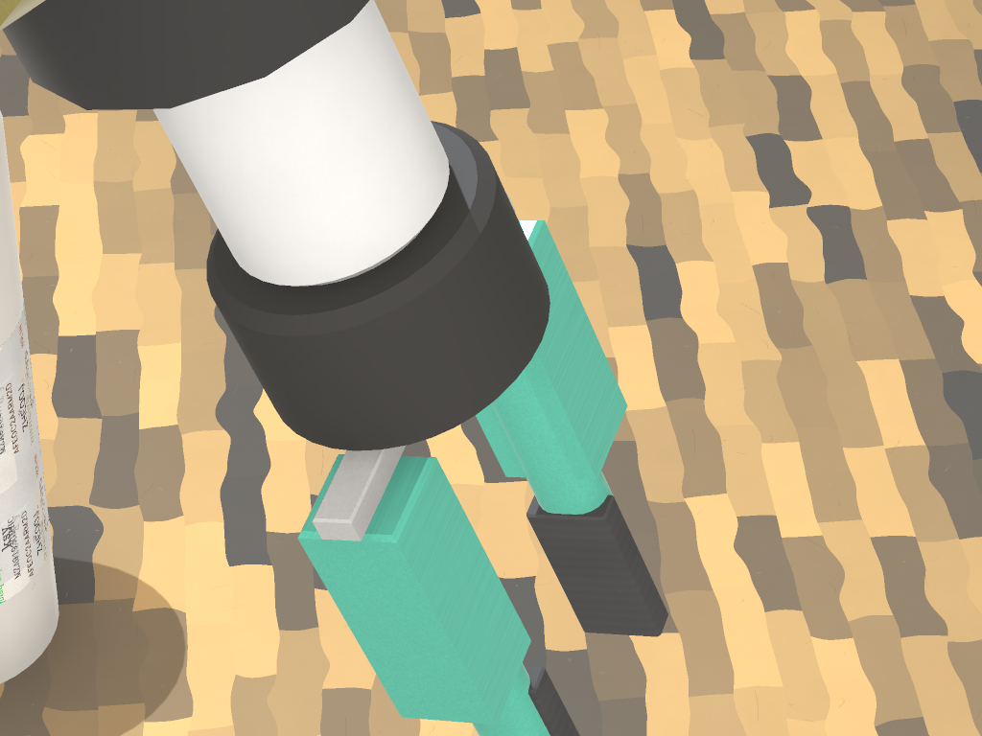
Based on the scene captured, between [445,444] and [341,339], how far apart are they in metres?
0.727

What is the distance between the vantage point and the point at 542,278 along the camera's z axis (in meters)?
0.560

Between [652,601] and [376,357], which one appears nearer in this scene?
[376,357]

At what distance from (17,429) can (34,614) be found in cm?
9.1

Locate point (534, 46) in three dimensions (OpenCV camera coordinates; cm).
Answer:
(2.2, -16.4, 149.9)

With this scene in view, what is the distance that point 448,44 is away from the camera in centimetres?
150.0

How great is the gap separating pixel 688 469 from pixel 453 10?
0.378 meters

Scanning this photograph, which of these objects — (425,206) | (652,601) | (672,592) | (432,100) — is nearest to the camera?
(425,206)

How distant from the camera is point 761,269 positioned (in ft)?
4.438

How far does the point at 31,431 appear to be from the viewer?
1.097 metres

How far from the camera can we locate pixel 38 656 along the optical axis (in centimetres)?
115.1

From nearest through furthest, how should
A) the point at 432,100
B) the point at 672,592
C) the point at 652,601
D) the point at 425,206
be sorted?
1. the point at 425,206
2. the point at 652,601
3. the point at 672,592
4. the point at 432,100

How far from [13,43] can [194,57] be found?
38 millimetres

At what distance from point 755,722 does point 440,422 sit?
60.7cm

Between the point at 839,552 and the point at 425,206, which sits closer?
the point at 425,206

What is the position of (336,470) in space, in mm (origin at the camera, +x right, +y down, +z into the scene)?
(-30, 19, 561)

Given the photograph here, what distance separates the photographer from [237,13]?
470 mm

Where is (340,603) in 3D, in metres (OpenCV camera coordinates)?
(-0.029, 0.045, 0.565)

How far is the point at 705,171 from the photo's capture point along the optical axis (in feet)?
4.639

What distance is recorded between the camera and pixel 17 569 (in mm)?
1115

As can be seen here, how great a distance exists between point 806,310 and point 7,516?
40.6cm

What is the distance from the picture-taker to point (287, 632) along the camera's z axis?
1.163m

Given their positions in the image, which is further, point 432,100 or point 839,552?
point 432,100
